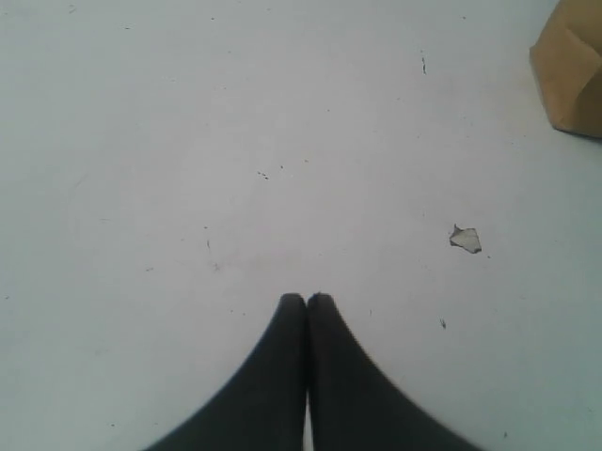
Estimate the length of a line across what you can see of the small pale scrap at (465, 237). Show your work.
Actual size ≈ 1.8 cm
Edges: (452, 233), (479, 243)
Size in the image = sqrt((479 - 452)^2 + (243 - 233)^2) = 29 px
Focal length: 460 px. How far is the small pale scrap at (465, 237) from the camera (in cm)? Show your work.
Depth = focal length * actual size / size in the image = 460 * 1.8 / 29 = 28.6 cm
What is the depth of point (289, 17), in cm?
45.9
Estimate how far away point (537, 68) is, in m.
0.45
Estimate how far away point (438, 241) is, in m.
0.29
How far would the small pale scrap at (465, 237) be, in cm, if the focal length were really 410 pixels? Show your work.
Depth = focal length * actual size / size in the image = 410 * 1.8 / 29 = 25.4 cm
